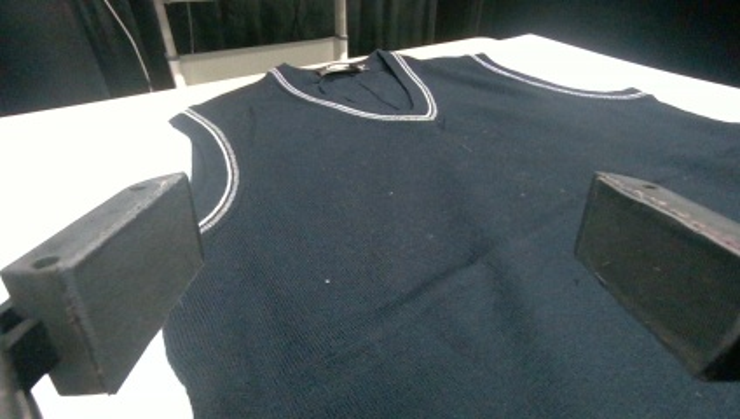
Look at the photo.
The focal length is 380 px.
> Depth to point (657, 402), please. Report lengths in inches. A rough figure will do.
Around 6in.
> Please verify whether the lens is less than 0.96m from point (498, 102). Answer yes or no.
yes
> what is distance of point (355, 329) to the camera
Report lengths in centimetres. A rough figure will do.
The camera is 17cm from point (355, 329).
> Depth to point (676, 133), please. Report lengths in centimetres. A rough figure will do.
Looks like 34cm.
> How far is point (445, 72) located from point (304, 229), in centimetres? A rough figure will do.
Close to 33cm.
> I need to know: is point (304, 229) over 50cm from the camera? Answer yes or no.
no
